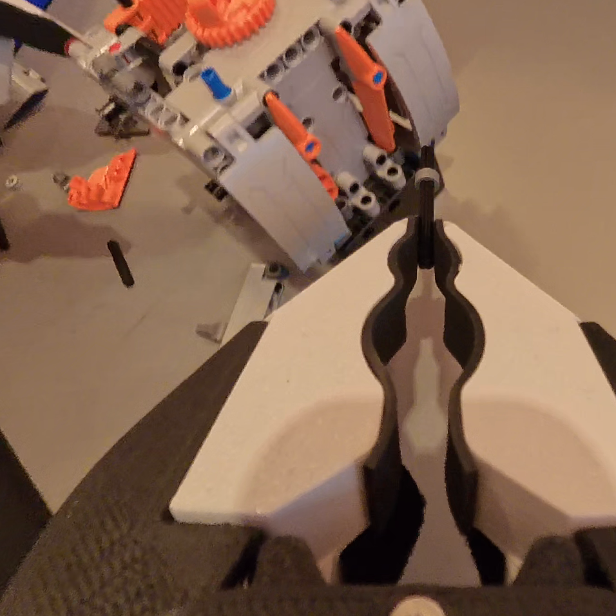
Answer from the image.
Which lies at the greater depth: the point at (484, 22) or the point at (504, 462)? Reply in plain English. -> When the point at (484, 22) and the point at (504, 462) are compared by camera distance, the farther is the point at (484, 22).
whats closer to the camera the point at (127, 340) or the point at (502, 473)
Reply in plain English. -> Measured from the camera, the closer of the point at (127, 340) and the point at (502, 473) is the point at (502, 473).
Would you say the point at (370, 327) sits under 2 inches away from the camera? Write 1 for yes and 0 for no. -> 0
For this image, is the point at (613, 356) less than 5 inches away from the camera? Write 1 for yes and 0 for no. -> 1
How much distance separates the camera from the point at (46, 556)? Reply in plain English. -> From the viewpoint of this photo, the point at (46, 556) is 2.7 inches away.
